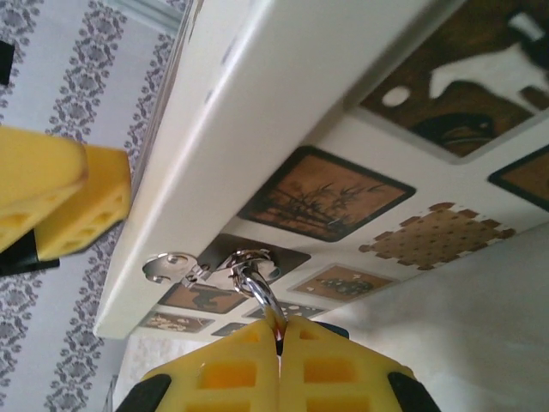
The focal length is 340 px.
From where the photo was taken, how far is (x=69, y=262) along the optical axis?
0.634 meters

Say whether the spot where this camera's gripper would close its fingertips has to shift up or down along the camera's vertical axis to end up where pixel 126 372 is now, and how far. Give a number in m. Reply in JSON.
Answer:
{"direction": "down", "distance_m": 0.232}

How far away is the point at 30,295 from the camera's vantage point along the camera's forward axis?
0.608m

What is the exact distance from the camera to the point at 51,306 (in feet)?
2.041

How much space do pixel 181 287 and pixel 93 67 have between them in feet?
2.297

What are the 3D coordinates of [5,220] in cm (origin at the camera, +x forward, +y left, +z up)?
(11.1, 9.0, -0.4)

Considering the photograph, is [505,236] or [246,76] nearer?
[246,76]

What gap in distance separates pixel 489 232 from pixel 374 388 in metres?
0.051

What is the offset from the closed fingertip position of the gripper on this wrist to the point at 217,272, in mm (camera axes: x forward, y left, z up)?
(5, 17, 17)

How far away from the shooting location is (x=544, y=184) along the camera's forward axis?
0.066 meters

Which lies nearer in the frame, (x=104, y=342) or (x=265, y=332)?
(x=265, y=332)

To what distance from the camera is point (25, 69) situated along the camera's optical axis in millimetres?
604

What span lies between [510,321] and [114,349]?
29.15 inches

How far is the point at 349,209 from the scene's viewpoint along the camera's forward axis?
74 mm

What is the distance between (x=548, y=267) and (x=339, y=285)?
0.057 m

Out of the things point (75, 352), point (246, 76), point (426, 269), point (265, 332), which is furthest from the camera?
point (75, 352)

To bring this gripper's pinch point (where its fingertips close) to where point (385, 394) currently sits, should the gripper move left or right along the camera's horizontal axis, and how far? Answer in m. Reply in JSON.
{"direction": "right", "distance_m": 0.018}

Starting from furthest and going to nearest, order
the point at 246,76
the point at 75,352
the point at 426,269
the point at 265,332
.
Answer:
1. the point at 75,352
2. the point at 426,269
3. the point at 265,332
4. the point at 246,76

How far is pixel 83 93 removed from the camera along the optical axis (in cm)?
64.4

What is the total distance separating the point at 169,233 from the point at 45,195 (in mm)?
62

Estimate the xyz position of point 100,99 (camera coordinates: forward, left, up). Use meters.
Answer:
(0.656, 0.341, 0.215)

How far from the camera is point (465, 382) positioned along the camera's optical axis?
8.8 centimetres

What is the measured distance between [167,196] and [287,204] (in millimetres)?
24

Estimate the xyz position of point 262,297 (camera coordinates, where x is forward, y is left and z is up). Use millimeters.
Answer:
(88, 3, -23)

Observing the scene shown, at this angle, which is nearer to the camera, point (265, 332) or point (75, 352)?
point (265, 332)

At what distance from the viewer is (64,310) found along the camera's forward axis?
63.1 centimetres

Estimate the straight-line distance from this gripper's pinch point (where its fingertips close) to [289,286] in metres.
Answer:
0.022
